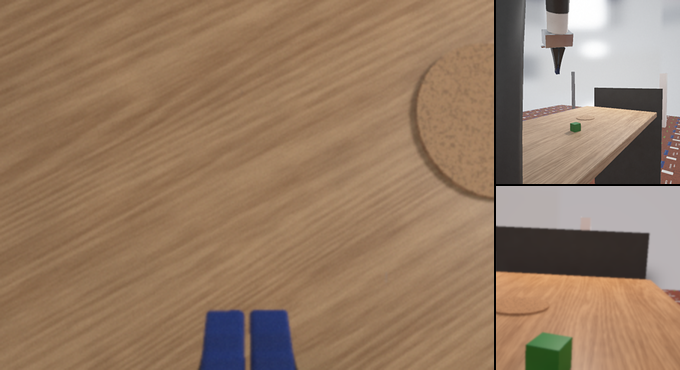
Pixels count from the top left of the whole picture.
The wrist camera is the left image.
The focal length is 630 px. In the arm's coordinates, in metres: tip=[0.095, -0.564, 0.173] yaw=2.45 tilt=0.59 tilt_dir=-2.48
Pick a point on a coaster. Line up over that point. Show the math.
Coaster: pixel (491, 120)
Spot straight below the gripper: (184, 359)
Offset right in the image ≈ 0.196 m
Offset up in the image ≈ 0.148 m
Image right, in the arm's axes = (cos(yaw), sin(yaw)) = (cos(2.45), sin(2.45)) = (-0.770, 0.638)
Image up, in the arm's axes = (-sin(yaw), cos(yaw)) = (-0.638, -0.770)
Move = offset right · image right + offset up · image up = 0.196 · (-0.770, 0.638) + 0.148 · (-0.638, -0.770) = (-0.245, 0.011) m
Goal = tip + move = (0.095, -0.564) + (-0.245, 0.011) = (-0.150, -0.553) m
Length of the move = √((-0.245)² + 0.011²) = 0.245 m
Already lined up (within 0.02 m)? 0.245 ≥ 0.02, so no
